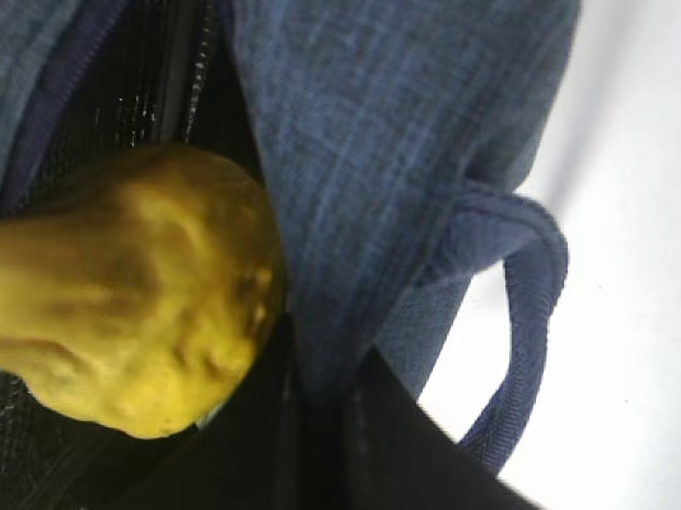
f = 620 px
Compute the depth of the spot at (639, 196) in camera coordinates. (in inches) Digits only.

10.5

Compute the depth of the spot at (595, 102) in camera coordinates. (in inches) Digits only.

10.4

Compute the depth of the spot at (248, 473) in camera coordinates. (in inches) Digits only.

2.8

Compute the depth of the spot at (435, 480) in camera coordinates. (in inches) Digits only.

2.7

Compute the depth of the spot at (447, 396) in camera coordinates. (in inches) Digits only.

11.7

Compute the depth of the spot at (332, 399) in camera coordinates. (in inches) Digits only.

3.9

